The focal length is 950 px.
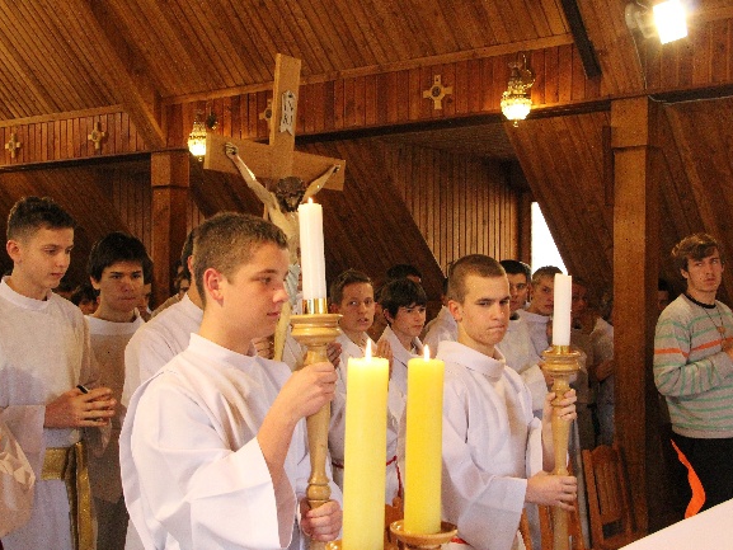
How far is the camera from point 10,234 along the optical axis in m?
3.63

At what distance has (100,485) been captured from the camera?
424cm

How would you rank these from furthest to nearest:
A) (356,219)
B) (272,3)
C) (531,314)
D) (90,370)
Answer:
(356,219), (272,3), (531,314), (90,370)

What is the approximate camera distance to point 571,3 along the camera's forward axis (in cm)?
614

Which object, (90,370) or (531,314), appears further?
(531,314)

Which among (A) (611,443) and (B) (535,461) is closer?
(B) (535,461)

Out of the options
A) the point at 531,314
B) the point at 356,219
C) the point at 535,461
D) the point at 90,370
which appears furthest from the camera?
the point at 356,219

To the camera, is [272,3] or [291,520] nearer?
[291,520]

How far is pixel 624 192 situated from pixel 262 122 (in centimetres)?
347

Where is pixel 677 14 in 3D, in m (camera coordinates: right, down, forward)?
(1.75, -1.47, 5.35)

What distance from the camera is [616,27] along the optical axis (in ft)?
20.8

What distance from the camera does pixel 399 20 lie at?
745 cm

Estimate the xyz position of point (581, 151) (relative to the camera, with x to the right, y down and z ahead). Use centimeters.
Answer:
(172, -99, 760)

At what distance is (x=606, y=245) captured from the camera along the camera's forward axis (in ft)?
27.3

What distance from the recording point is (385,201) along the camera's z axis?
9549mm

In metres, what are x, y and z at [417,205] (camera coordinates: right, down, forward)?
(0.52, -0.71, 9.62)

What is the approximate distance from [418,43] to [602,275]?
9.13ft

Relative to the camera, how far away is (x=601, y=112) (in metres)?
7.19

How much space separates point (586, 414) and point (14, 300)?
4.27m

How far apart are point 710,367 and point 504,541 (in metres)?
2.72

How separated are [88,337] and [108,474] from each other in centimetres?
64

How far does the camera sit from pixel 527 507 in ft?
11.5

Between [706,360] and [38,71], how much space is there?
755cm
